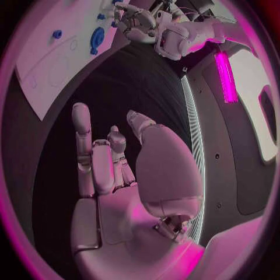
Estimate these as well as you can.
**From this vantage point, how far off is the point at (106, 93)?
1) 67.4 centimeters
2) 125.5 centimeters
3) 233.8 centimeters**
1)

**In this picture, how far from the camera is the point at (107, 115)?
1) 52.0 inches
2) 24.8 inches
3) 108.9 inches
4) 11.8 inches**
2)

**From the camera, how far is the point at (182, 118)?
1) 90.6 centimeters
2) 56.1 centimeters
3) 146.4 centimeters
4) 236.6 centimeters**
3)

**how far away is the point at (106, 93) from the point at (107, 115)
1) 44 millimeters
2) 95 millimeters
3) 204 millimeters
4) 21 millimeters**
3)

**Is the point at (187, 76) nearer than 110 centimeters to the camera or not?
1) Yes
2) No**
2)

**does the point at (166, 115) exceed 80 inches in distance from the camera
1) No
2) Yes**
1)

